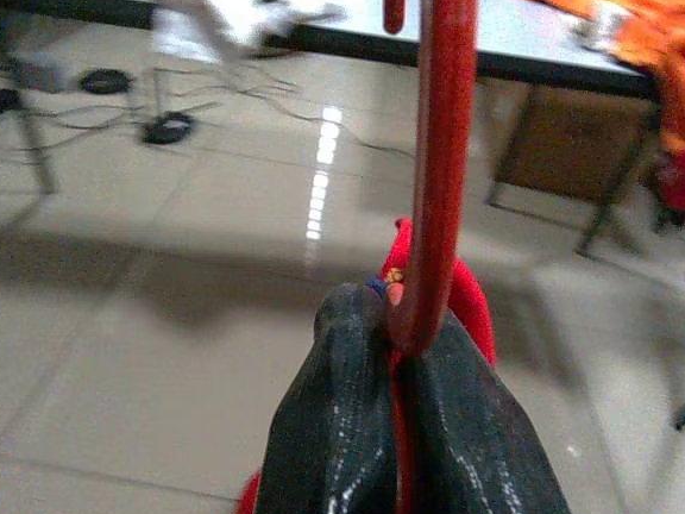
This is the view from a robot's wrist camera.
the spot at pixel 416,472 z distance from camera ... 2.4 in.
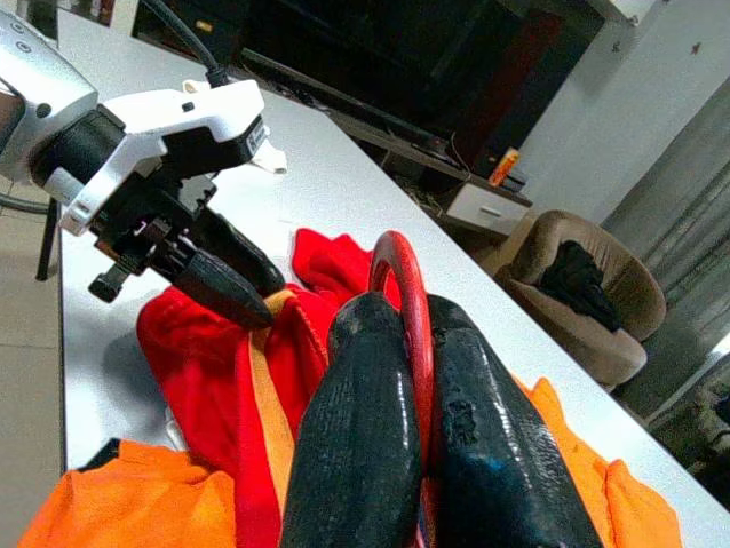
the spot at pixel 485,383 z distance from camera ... 2.5 in.
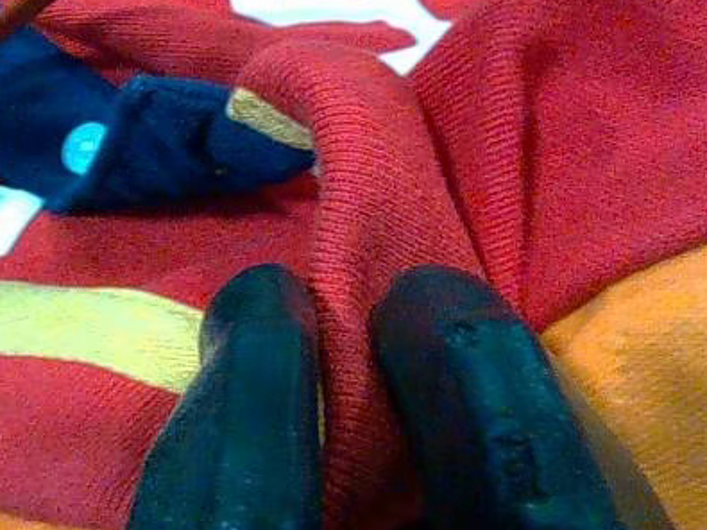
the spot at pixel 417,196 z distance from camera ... 4.2 in.
